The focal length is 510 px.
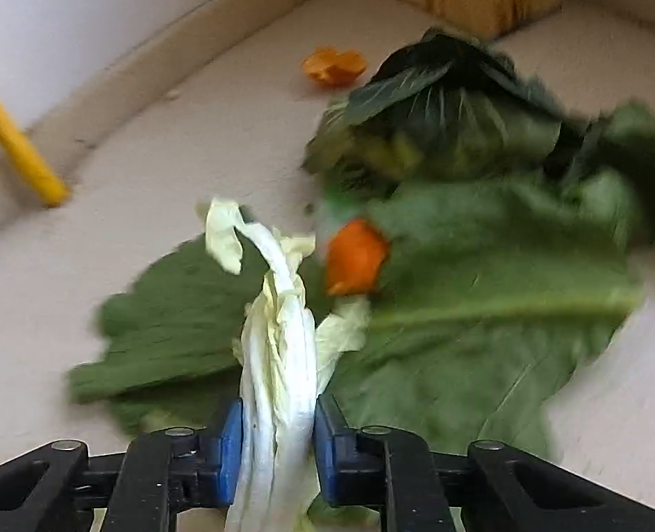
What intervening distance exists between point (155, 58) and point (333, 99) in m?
0.152

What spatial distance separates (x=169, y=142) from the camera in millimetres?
335

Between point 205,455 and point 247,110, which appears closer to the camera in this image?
point 205,455

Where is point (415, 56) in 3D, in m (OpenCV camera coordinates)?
(0.039, -0.090, 0.210)

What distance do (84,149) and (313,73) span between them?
18.4 cm

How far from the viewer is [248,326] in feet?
0.510

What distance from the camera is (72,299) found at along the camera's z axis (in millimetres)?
274

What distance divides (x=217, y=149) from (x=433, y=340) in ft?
0.638

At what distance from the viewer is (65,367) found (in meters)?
0.245

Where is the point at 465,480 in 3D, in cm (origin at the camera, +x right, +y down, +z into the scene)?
(2.6, 3.9, 8.9)

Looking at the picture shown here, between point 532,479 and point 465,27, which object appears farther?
point 465,27

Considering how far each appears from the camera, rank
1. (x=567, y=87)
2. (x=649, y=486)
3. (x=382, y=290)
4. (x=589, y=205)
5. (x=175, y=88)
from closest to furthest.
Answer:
(x=649, y=486) → (x=589, y=205) → (x=382, y=290) → (x=567, y=87) → (x=175, y=88)

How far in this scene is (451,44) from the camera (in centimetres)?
18.5

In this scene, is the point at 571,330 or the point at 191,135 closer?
the point at 571,330

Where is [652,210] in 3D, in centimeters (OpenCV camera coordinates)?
(13.4, -2.5, 18.5)

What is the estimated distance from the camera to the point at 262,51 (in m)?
0.375

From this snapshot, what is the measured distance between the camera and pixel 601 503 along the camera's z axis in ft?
0.218

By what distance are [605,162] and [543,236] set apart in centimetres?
4.6

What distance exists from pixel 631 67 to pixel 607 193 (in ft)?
0.503

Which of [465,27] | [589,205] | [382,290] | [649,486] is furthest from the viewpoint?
[465,27]

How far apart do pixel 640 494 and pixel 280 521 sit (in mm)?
124

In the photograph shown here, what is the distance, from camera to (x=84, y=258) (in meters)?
0.291

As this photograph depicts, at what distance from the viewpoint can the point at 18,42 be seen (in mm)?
296
